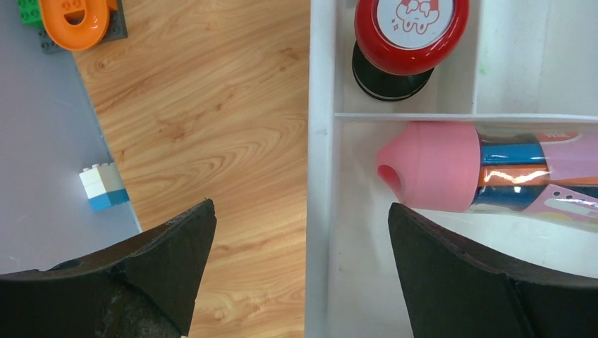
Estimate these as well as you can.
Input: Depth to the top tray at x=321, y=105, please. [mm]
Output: Approx. 115mm
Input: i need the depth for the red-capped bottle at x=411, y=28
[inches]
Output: Approx. 3.6in
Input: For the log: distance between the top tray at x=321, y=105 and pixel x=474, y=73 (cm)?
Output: Approx. 9.7cm
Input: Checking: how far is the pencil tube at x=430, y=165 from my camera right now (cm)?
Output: Approx. 12.9cm
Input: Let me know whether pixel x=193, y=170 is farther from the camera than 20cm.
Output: Yes
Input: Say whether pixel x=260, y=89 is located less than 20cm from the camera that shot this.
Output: No
